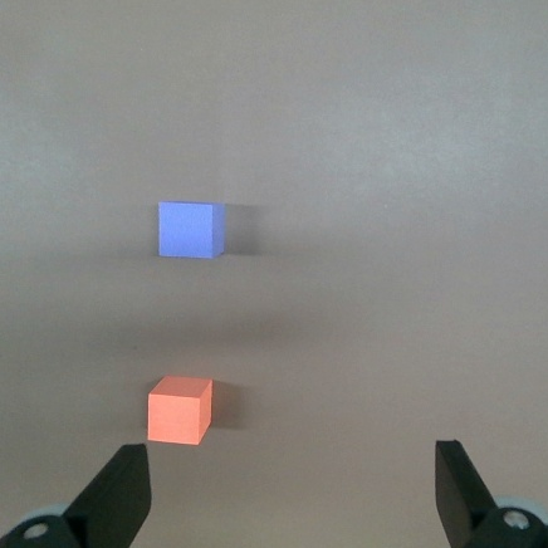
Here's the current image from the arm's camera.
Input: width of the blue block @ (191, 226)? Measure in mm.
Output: 71 millimeters.
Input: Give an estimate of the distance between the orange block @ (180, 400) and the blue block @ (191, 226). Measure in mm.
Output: 205 millimeters.
